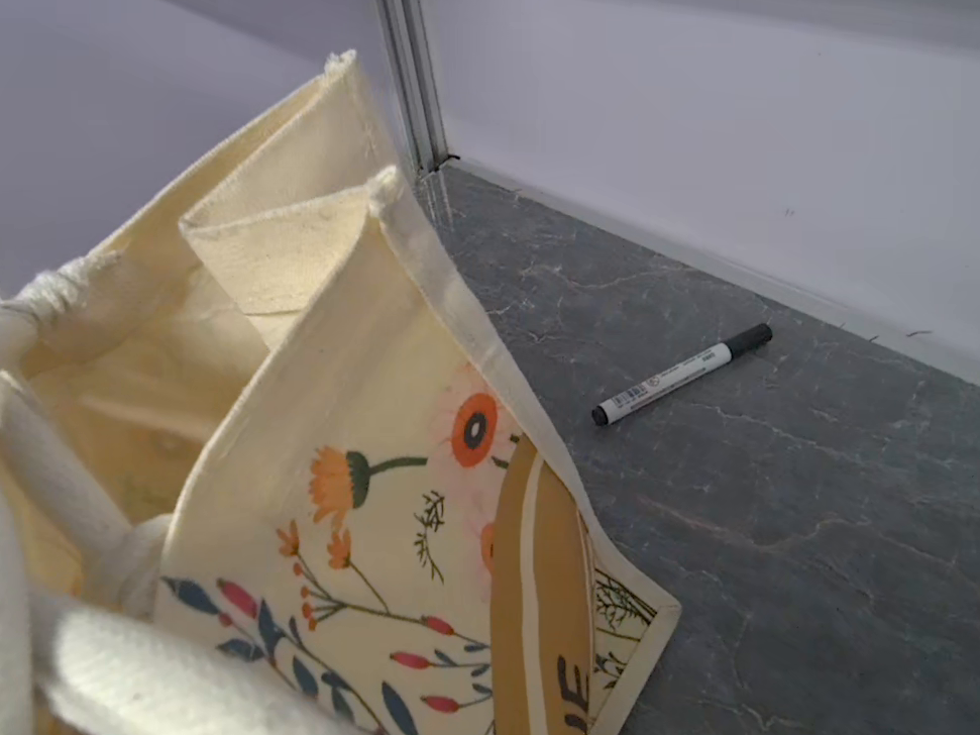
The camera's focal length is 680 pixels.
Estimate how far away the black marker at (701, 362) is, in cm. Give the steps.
Physical size ≈ 13.9 cm
Edge pixels: (594, 418), (770, 328)
Size in the image = sqrt((770 - 594)^2 + (418 - 328)^2) = 198 px
Depth = focal length * physical size / size in the image = 680 * 13.9 / 198 = 47.7 cm
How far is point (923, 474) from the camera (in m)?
0.393
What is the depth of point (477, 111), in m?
0.702
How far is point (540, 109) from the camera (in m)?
0.629
